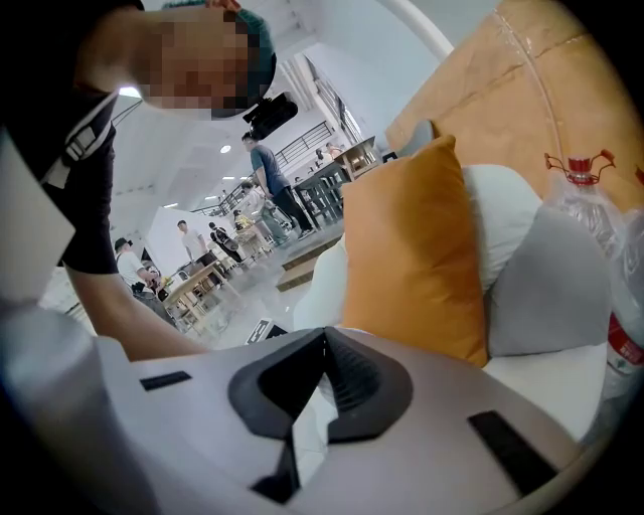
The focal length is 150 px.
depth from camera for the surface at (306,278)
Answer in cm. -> 156.3 cm.
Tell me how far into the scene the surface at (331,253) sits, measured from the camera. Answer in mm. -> 642 mm.
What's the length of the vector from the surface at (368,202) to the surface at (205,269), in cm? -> 203.7 cm.
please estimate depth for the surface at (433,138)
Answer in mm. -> 667 mm.
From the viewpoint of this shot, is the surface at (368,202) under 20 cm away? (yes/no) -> No.
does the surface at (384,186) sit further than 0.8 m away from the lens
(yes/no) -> No.
